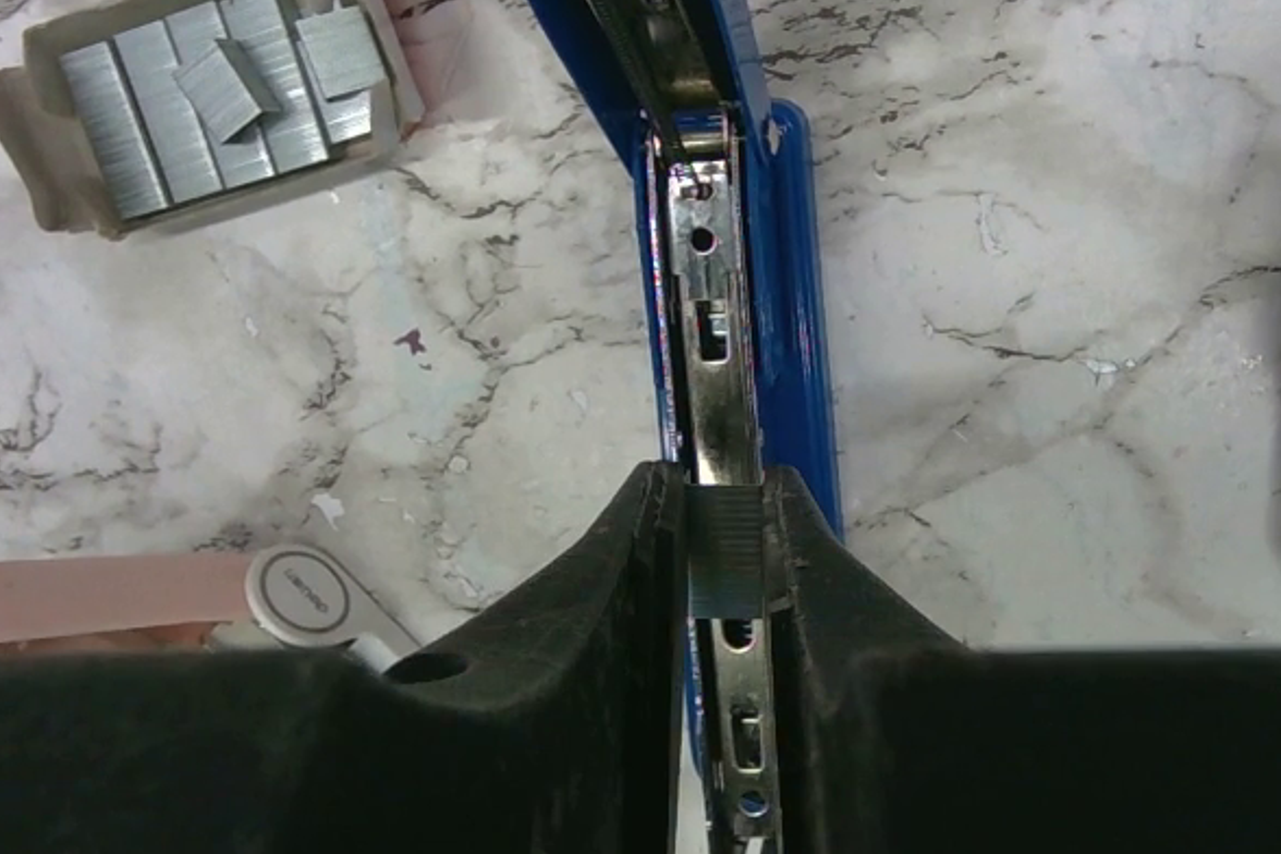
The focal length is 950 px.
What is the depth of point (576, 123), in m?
0.183
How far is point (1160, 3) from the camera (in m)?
0.161
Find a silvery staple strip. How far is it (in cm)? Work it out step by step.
Pixel: (90, 66)
Edge pixels: (84, 49), (144, 215)
Size in pixels = sqrt((144 - 84)^2 + (215 - 49)^2) = 177 px
Real size: about 3.4 cm
Depth = focal length * real size / size in pixels = 950 * 3.4 / 177 = 18.2 cm
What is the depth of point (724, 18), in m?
0.121
